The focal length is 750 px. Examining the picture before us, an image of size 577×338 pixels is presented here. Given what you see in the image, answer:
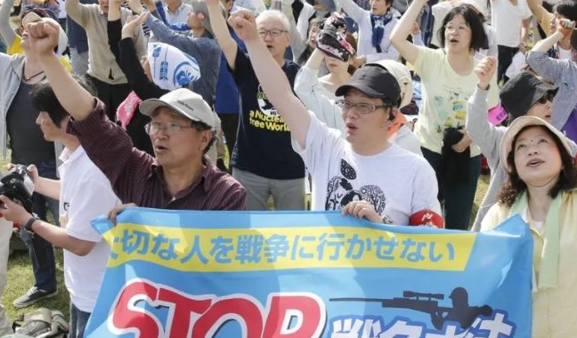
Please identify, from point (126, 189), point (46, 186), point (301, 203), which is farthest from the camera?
point (301, 203)

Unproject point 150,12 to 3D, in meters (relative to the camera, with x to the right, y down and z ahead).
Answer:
(-1.21, -1.40, 6.77)

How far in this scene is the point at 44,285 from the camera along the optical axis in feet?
20.8

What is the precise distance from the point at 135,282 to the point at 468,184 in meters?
2.98

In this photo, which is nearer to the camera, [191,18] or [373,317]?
[373,317]

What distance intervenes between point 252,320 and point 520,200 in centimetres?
128

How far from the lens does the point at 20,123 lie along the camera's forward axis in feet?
20.0

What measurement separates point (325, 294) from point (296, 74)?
263 cm

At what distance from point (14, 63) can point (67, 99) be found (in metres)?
2.84

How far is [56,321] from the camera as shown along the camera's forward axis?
4.61 metres

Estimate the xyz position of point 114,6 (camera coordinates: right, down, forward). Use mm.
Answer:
(-1462, -1376, 6488)

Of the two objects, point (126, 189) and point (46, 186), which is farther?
point (46, 186)

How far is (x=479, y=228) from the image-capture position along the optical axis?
3673 mm

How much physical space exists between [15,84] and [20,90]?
74 millimetres

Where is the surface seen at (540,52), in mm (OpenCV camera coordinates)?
(2182, -1006, 6309)

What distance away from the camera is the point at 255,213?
333cm

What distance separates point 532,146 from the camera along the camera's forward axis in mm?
3081

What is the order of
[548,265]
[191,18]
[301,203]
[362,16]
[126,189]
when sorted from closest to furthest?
[548,265] < [126,189] < [301,203] < [191,18] < [362,16]

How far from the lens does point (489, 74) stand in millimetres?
4013

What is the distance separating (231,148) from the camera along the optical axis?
7379mm

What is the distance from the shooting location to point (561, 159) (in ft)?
10.1

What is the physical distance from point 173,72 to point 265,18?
0.94 meters

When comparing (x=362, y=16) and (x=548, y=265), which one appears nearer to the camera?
(x=548, y=265)
